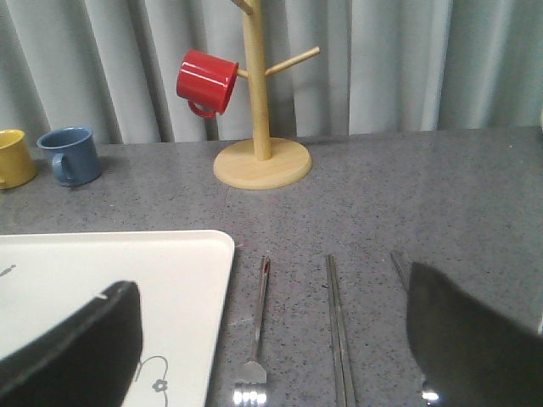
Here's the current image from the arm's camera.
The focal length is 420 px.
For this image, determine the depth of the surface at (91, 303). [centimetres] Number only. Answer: 9.8
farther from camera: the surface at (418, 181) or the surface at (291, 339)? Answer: surface at (418, 181)
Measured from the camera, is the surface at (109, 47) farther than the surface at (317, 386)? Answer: Yes.
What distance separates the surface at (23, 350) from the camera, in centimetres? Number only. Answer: 8.0
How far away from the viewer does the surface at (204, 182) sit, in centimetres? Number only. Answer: 60.3
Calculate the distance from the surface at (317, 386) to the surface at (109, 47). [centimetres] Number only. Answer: 57.4
